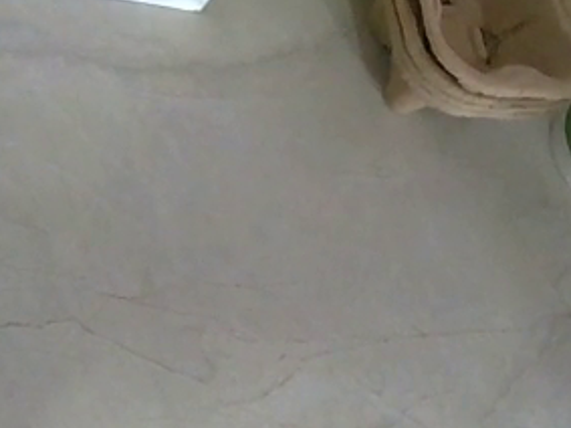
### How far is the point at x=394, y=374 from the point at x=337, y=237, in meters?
~0.068 m.

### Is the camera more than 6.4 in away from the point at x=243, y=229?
Yes.

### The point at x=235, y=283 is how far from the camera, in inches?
~13.5 in.

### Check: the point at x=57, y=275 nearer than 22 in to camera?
Yes.

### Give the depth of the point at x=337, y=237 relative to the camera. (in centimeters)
~37.5 cm.

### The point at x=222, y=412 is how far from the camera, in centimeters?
~31.9 cm.

